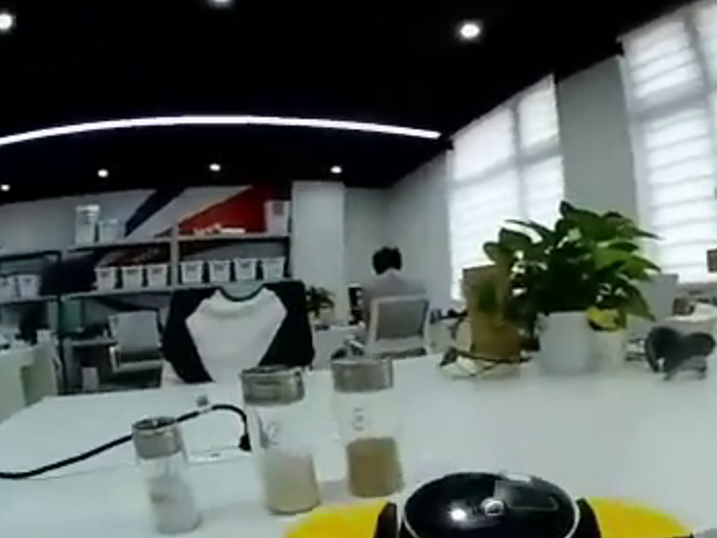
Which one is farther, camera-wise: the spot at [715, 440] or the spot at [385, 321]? The spot at [385, 321].
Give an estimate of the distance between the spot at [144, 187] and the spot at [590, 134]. 16.5 feet.
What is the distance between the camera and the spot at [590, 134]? 8.4 feet.
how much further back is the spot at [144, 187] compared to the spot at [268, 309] 12.5 feet.
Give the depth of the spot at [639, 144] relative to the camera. 7.2 feet.
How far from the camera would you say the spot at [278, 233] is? 17.0 feet.
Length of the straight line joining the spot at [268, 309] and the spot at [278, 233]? 13.2 feet.
